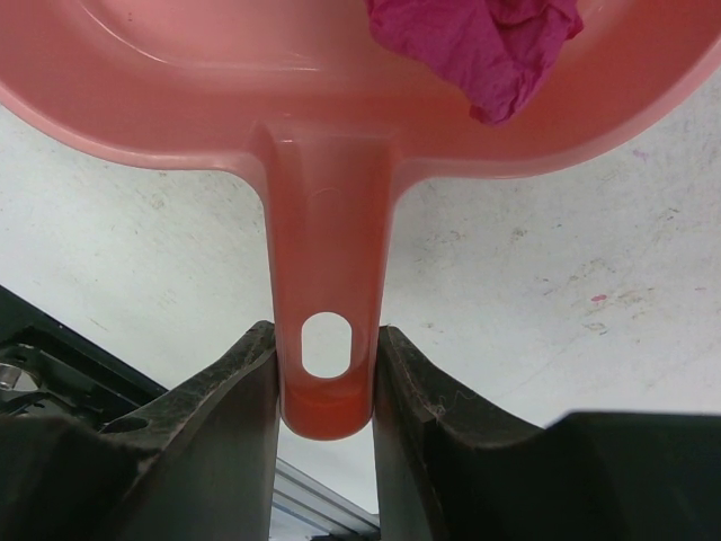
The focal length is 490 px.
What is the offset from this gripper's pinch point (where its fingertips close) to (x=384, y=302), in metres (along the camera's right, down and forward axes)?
(0.020, -0.005, 0.049)

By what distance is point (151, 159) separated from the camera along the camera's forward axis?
0.093m

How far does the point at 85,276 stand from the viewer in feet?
0.616

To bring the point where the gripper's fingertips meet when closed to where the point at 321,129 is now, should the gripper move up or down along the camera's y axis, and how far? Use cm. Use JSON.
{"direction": "up", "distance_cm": 4.7}

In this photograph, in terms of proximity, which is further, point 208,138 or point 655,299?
point 655,299

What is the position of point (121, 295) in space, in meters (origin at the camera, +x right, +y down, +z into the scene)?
(-0.100, 0.011, 0.198)

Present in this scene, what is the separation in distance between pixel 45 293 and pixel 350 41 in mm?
167

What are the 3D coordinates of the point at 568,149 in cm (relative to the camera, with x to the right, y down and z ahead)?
(3.9, -2.3, 9.3)

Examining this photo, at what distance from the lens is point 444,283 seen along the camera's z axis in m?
0.189

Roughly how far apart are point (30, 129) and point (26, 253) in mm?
62

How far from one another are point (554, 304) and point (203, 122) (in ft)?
0.505

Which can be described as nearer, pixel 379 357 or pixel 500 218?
pixel 379 357

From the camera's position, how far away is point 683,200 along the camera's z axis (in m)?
0.156

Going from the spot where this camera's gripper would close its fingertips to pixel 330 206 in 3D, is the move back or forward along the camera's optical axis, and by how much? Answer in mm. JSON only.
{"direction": "back", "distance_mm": 44}

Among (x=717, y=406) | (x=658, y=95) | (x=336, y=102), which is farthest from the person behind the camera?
(x=717, y=406)

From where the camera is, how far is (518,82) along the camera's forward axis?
3.73 inches

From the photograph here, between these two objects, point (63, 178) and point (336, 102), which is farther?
point (63, 178)

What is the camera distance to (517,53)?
0.095 meters

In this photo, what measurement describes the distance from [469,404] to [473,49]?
65mm

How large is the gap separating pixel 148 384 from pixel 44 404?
0.068m

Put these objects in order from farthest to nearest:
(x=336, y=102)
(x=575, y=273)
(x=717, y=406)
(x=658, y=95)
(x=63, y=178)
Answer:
(x=717, y=406), (x=575, y=273), (x=63, y=178), (x=336, y=102), (x=658, y=95)

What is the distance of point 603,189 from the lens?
0.153 meters

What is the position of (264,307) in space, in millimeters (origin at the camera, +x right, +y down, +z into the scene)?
(-40, 15, 202)

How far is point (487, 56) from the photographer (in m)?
0.093

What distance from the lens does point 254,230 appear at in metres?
0.168

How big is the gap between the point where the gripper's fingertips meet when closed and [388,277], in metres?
0.046
